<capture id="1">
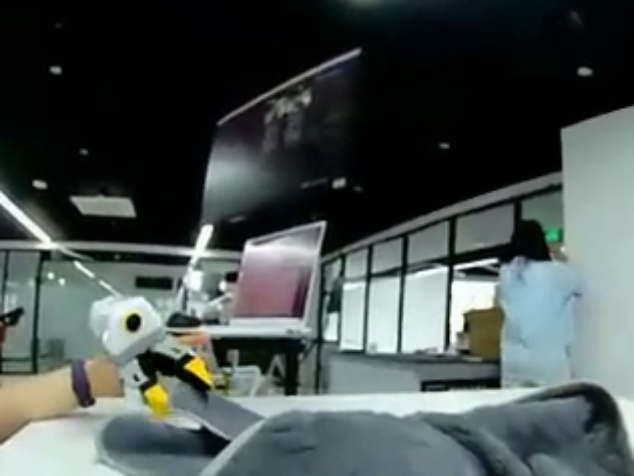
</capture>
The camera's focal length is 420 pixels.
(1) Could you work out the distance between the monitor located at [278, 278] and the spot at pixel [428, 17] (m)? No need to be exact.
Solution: About 2.0m.
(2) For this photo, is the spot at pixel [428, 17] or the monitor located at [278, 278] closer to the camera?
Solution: The monitor located at [278, 278].
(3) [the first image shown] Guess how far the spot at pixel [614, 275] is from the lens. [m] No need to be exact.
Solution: About 2.2m.
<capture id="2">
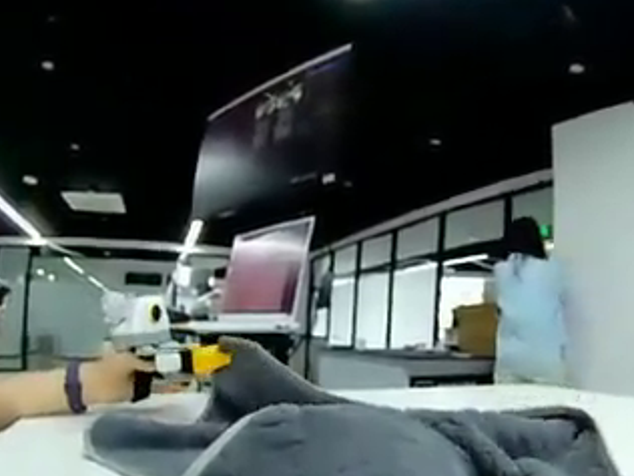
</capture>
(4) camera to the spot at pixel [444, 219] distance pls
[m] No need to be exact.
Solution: About 4.8m.
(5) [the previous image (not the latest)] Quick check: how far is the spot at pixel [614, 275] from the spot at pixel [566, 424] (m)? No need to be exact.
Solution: About 2.5m.
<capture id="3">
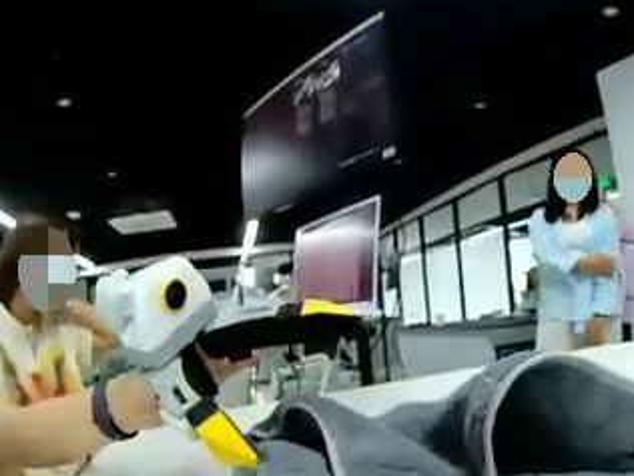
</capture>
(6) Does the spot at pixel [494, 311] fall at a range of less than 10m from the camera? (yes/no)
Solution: Yes.
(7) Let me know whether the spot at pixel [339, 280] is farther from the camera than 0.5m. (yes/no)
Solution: Yes.
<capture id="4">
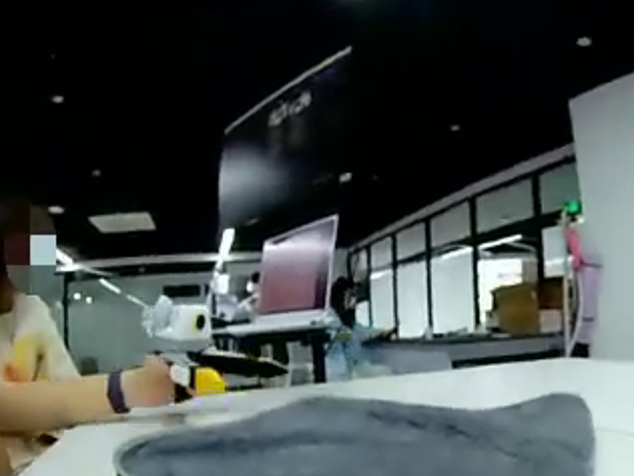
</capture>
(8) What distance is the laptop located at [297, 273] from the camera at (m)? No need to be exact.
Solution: About 1.1m.
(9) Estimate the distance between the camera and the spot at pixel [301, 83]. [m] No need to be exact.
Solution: About 1.1m.
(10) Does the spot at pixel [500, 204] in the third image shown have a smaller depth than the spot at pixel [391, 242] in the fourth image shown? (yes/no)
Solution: Yes.
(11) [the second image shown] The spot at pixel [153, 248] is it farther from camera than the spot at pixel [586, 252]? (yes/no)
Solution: Yes.
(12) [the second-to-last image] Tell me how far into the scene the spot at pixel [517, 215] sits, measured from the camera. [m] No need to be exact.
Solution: About 4.2m.
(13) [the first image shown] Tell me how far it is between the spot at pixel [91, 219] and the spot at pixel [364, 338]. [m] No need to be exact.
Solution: About 4.4m.
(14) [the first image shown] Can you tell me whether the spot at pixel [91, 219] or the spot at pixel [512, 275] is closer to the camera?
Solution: The spot at pixel [512, 275].
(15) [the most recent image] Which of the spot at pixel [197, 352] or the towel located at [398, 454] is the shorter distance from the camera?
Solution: The towel located at [398, 454].
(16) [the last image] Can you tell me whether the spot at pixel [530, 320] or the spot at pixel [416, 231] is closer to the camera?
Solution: The spot at pixel [530, 320].
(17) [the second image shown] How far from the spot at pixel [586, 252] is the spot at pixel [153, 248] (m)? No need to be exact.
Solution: About 5.7m.
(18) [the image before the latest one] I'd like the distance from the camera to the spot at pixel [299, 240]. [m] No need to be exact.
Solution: About 1.1m.
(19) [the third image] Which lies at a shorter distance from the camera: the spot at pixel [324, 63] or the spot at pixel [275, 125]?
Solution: The spot at pixel [324, 63].
